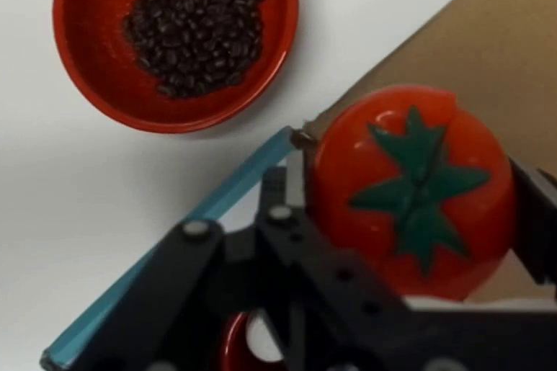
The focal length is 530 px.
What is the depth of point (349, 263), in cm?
9.9
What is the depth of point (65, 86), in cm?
39.9
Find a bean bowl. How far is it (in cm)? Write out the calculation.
Location: (104, 20)
Edges: (52, 9), (298, 9)
Span in the image = 298 - 52 = 246 px
Physical span ≈ 16.3 cm
Distance from the camera = focal length · physical span / span in the image = 530 · 16.3 / 246 = 35.1 cm
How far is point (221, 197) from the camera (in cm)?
22.6
